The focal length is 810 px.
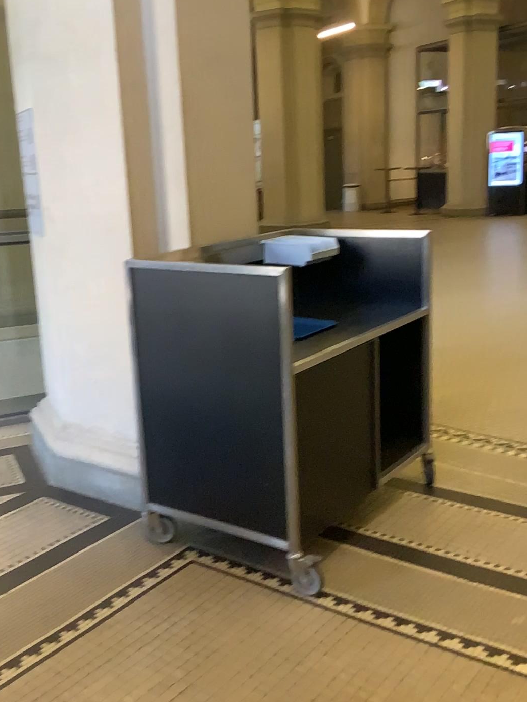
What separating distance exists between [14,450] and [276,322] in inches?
92.9

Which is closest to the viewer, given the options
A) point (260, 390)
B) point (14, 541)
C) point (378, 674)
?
point (378, 674)

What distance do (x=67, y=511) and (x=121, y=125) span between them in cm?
175

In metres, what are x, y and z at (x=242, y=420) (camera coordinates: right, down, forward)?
(-0.08, 0.25, 2.95)

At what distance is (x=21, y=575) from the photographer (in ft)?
10.3

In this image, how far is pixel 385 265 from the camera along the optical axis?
12.5 ft

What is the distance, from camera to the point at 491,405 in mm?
4840

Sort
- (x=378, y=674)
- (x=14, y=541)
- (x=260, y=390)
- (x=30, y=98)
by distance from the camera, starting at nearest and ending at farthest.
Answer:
(x=378, y=674)
(x=260, y=390)
(x=14, y=541)
(x=30, y=98)

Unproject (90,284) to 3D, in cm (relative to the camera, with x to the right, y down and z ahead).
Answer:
(-80, -31, 372)

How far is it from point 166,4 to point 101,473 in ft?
7.00

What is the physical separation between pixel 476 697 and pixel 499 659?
203 millimetres

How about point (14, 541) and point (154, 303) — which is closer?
point (154, 303)

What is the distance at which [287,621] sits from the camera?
279 centimetres

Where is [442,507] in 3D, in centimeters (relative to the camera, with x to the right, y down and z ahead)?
(79, 69, 358)

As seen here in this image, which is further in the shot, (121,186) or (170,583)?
(121,186)

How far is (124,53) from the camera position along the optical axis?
3410mm

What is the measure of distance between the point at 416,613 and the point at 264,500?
0.65 metres

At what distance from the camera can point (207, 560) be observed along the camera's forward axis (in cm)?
319

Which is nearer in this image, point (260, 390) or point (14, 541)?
point (260, 390)

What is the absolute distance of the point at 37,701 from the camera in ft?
7.94

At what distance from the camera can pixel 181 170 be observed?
11.6 feet

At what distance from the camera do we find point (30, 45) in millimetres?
3610

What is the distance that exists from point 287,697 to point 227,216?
2.18 m
